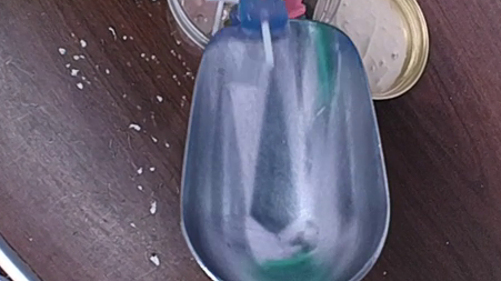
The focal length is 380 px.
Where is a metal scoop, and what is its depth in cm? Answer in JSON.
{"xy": [284, 206], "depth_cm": 9.5}
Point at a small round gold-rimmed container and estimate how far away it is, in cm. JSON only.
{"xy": [408, 37], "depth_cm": 25.0}
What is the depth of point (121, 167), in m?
0.199
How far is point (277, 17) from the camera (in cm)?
11.6
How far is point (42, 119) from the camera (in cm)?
18.5
